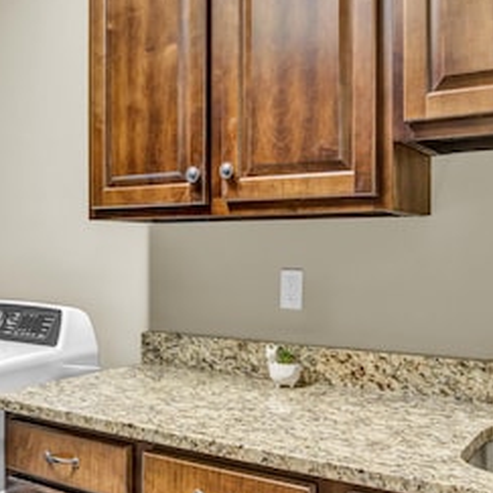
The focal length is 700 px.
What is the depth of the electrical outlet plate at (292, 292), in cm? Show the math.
Edges: (291, 268), (291, 310)
Actual span: about 11.9 cm
Apparent span = 310 - 268 = 42 px
Distance = focal length * actual span / apparent span = 700 * 11.9 / 42 = 198.3 cm
